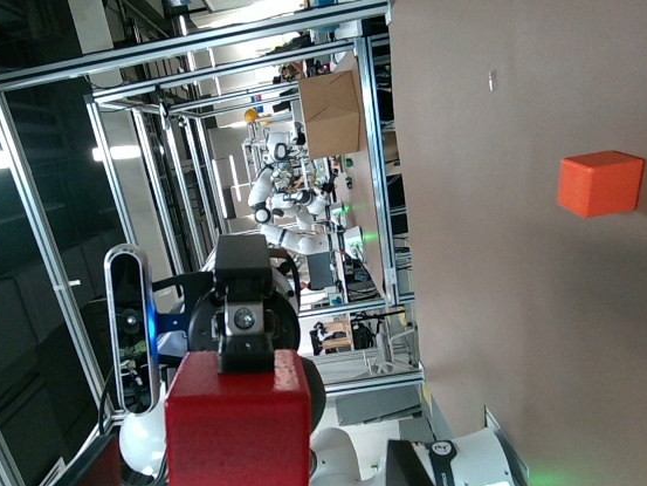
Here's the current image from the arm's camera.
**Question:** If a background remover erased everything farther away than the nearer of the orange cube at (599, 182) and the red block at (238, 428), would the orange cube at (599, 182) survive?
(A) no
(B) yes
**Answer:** (A)

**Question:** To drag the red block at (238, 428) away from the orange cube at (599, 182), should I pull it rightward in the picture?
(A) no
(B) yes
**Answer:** (A)

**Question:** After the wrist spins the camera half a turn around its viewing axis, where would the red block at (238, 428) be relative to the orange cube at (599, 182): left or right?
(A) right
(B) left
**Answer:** (A)

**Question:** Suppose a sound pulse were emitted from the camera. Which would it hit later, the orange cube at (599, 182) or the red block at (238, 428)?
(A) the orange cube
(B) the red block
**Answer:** (A)

